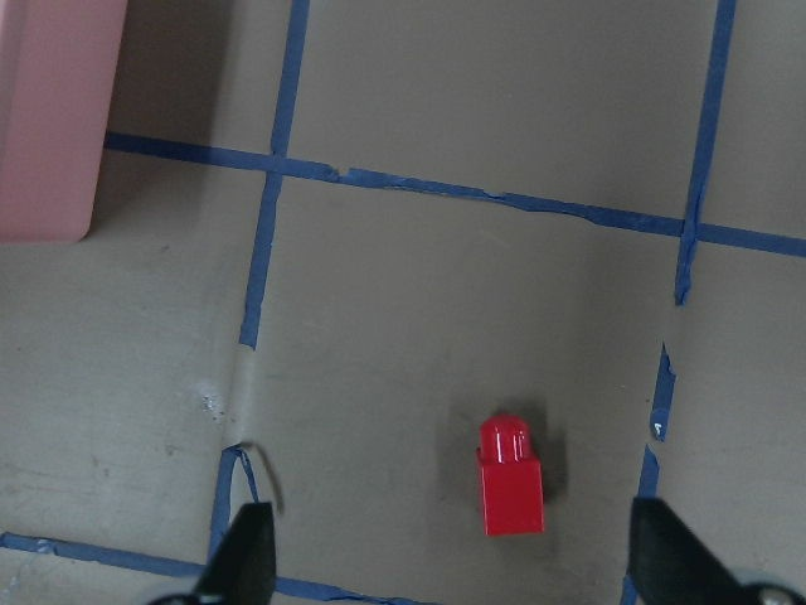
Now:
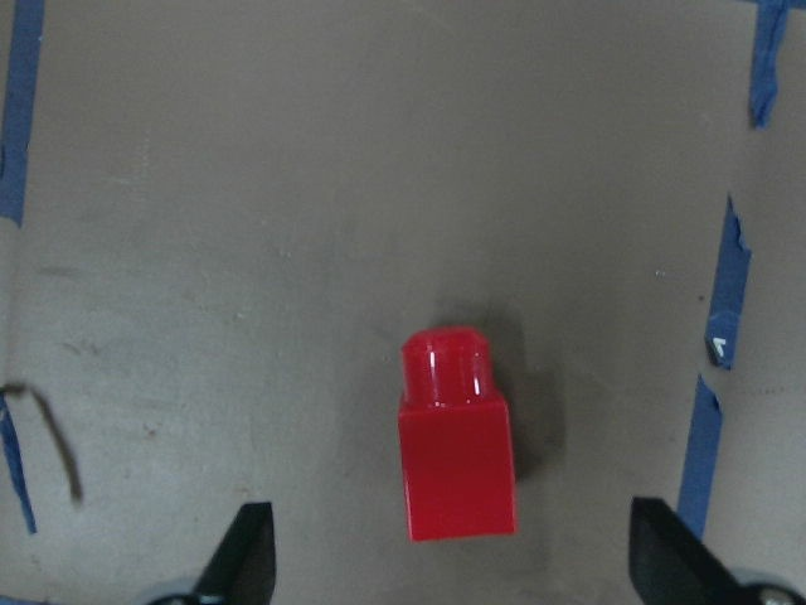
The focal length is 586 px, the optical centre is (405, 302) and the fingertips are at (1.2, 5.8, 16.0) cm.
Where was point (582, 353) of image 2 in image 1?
[578, 430]
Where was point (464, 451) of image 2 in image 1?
[516, 487]
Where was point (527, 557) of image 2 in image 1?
[546, 548]
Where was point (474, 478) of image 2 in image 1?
[521, 502]
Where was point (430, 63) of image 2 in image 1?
[495, 266]
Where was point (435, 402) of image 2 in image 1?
[499, 460]
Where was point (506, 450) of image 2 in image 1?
[538, 487]
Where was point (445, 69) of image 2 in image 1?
[503, 269]
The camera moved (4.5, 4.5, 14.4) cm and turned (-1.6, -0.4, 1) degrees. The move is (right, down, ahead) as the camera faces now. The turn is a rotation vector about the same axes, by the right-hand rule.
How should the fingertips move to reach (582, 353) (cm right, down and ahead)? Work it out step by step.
Match in image 1: (578, 430)
Lens distortion: small
With the camera's turn undone = (578, 430) rotated by (1.6, 0.4, -1) degrees = (584, 410)
Disparity in y = 410 − 353 = 57 px
Pixels from centre = 410 − 302 = 108 px
Depth = (focal length × move down − pixels from centre × move ahead) ÷ disparity = (586 × 4.5 − 108 × 14.4) ÷ 57 = (2637 − 1555.2) ÷ 57 = 1081.8 ÷ 57 = 19.0 cm
Right of the camera = (x − centre x) × depth ÷ focal length = (582 − 405) × 19.0 ÷ 586 = 5.7 cm
Down from the camera = (y − centre y) × depth ÷ focal length = (353 − 302) × 19.0 ÷ 586 = 1.7 cm
Offset = (right, down, depth) − fingertips = (5.7, 1.7, 19.0) − (1.2, 5.8, 16.0) = (4.5, -4.1, 3.0) cm
Between the fingers? no
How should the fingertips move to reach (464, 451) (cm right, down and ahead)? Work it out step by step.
Match in image 1: (516, 487)
Lens distortion: small
With the camera's turn undone = (516, 487) rotated by (1.6, 0.4, -1) degrees = (522, 467)
Disparity in x = 522 − 464 = 58 px
Pixels from centre = 522 − 405 = 117 px
Depth = (focal length × move right − pixels from centre × move ahead) ÷ disparity = (586 × 4.5 − 117 × 14.4) ÷ 58 = (2637 − 1684.8) ÷ 58 = 952.2 ÷ 58 = 16.4 cm
Right of the camera = (x − centre x) × depth ÷ focal length = (464 − 405) × 16.4 ÷ 586 = 1.7 cm
Down from the camera = (y − centre y) × depth ÷ focal length = (451 − 302) × 16.4 ÷ 586 = 4.2 cm
Offset = (right, down, depth) − fingertips = (1.7, 4.2, 16.4) − (1.2, 5.8, 16.0) = (0.5, -1.6, 0.4) cm
Between the fingers? maybe
